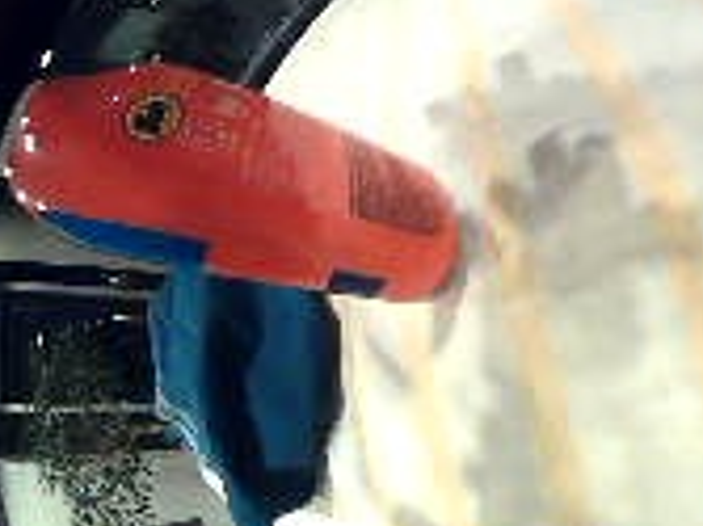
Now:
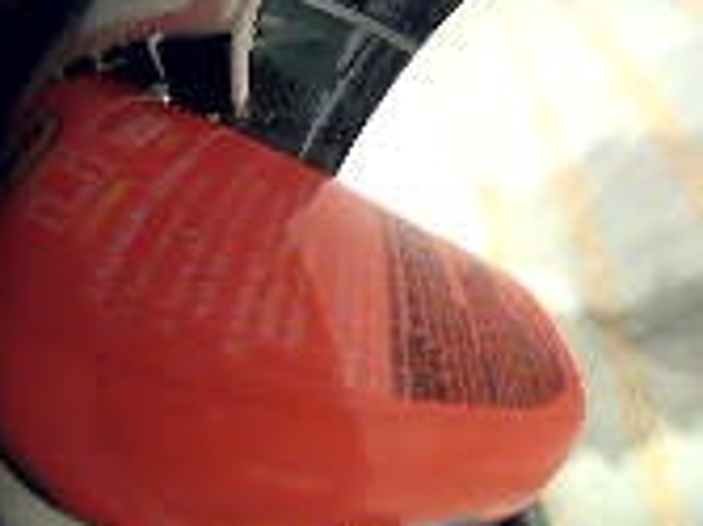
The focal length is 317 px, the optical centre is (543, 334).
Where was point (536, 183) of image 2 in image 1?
[385, 65]
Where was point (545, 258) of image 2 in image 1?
[375, 107]
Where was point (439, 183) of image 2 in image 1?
[332, 80]
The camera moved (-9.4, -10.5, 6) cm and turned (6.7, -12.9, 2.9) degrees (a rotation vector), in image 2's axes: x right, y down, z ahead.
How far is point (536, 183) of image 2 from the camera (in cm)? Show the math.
Match in image 1: (385, 65)
Lens distortion: too large to triangulate
Depth by eye ≈ 20.0 cm
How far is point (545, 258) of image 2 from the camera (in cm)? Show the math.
Match in image 1: (375, 107)
Lens distortion: too large to triangulate
Depth by eye ≈ 18.6 cm
